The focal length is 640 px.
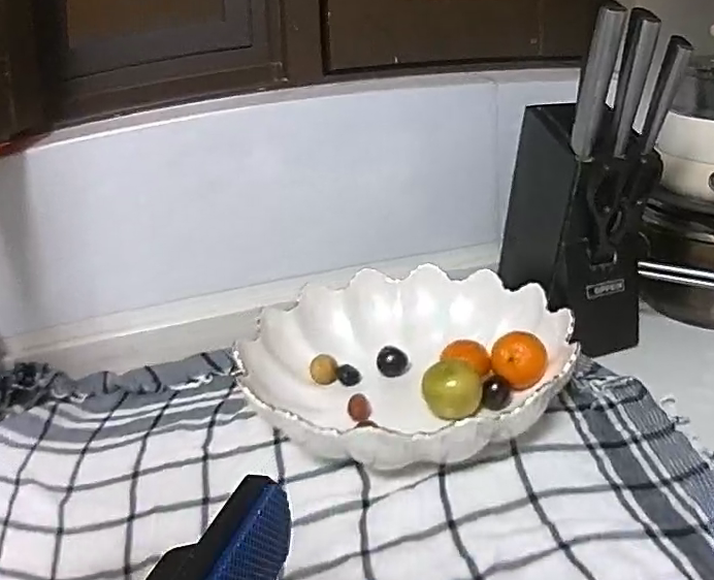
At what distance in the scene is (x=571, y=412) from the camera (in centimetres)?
50.3

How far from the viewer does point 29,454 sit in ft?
1.74

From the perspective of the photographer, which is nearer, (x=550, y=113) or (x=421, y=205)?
(x=550, y=113)

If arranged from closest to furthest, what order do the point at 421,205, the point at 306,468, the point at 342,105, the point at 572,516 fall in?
the point at 572,516
the point at 306,468
the point at 342,105
the point at 421,205

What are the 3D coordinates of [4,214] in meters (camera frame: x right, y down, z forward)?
(-0.372, -0.077, 0.587)

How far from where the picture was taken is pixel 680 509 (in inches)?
14.69

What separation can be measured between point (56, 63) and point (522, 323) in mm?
617

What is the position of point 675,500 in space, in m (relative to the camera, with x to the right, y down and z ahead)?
(0.215, 0.148, 0.383)

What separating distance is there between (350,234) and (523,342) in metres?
0.25

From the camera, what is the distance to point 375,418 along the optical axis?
1.722 feet

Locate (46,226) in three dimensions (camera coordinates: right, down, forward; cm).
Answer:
(-32.6, -6.5, 60.3)

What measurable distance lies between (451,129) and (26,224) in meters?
0.46

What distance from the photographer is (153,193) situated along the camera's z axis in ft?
2.04

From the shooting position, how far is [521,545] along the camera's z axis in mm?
374

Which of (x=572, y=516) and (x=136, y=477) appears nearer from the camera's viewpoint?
(x=572, y=516)

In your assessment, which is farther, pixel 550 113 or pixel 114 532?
pixel 550 113

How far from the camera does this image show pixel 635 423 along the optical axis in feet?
1.55

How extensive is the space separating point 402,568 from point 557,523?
108 mm

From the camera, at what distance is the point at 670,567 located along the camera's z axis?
0.33m

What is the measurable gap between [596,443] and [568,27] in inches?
20.65

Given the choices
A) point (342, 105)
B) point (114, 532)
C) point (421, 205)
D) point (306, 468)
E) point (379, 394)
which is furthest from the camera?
point (421, 205)

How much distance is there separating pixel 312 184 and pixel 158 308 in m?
0.21

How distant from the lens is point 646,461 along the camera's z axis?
16.76 inches
